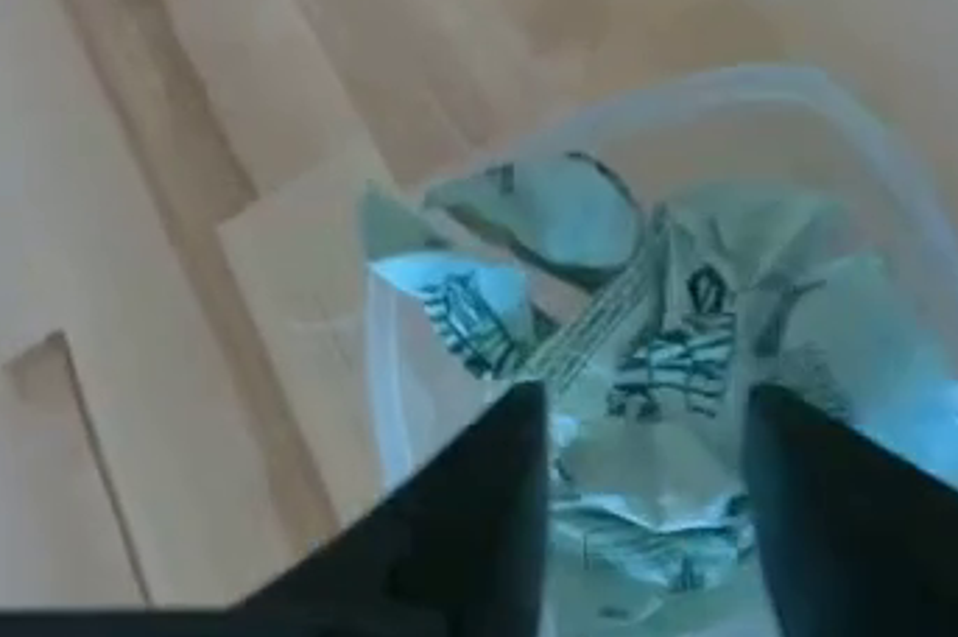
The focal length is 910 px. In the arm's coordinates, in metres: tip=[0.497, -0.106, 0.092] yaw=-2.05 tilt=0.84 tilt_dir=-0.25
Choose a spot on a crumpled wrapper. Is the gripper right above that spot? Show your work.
Crumpled wrapper: at (640, 325)
Spot straight below the gripper: (678, 471)
Error right in the image ≈ -0.004 m
Error up in the image ≈ 0.021 m
Image right, in the arm's axes = (cos(yaw), sin(yaw)) = (cos(-2.05), sin(-2.05)) = (-0.461, -0.887)
Image up, in the arm's axes = (-sin(yaw), cos(yaw)) = (0.887, -0.461)
Move = error right * image right + error up * image up = -0.004 * (-0.461, -0.887) + 0.021 * (0.887, -0.461) = (0.020, -0.006) m
Target = tip + move = (0.497, -0.106) + (0.020, -0.006) = (0.517, -0.112) m
Distance to move = sqrt(0.020^2 + (-0.006)^2) = 0.021 m
Lined up (within 0.02 m)? 0.021 >= 0.02, so no
